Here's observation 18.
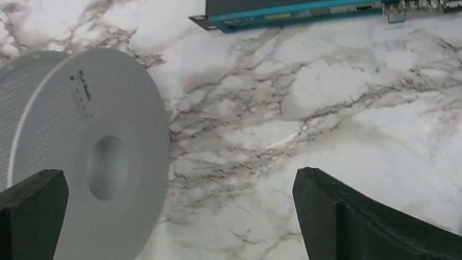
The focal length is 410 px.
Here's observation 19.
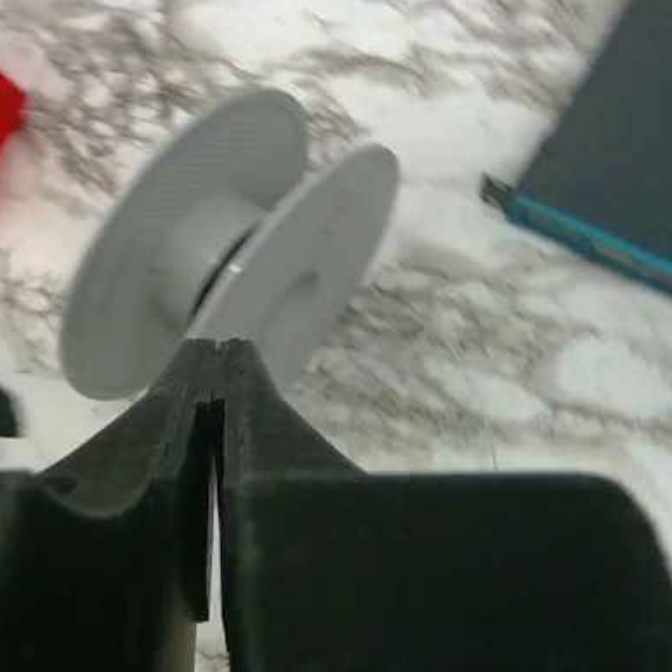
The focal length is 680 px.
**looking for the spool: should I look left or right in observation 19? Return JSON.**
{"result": "left"}

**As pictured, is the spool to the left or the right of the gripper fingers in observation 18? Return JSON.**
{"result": "left"}

